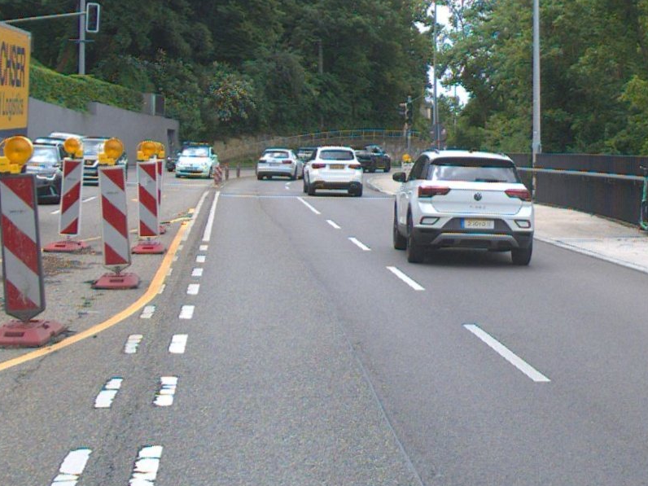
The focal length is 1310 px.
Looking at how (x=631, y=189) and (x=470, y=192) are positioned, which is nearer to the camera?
(x=470, y=192)

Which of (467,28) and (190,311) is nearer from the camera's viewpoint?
(190,311)

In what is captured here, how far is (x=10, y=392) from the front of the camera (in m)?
8.72

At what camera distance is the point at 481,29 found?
6294 centimetres

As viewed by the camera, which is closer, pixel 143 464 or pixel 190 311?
pixel 143 464

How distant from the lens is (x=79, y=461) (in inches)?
264

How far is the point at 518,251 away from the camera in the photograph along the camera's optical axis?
18281 mm

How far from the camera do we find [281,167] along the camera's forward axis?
6309cm

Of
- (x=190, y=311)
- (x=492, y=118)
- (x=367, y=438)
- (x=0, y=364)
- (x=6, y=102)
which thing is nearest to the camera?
(x=367, y=438)

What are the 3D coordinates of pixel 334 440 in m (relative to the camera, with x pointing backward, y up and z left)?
(-7.16, -1.00, -0.07)

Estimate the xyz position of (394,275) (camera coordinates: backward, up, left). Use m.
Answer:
(-16.65, -0.39, -0.89)

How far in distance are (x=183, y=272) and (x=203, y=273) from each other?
380mm

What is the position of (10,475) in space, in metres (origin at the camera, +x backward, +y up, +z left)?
(-6.51, -1.04, 1.46)

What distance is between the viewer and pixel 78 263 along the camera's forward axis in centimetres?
1767

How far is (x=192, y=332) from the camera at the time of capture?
1122 centimetres

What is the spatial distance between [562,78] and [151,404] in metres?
38.0

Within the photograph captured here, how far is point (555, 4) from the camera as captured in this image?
42.7 meters

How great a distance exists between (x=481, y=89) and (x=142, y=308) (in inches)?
2058

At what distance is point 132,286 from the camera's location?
47.8 feet

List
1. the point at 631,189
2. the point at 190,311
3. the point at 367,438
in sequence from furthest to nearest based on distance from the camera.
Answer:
the point at 631,189 > the point at 190,311 > the point at 367,438

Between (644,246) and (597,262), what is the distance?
2.86 m

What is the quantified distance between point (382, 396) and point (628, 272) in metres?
10.3

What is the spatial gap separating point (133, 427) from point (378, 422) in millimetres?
1351
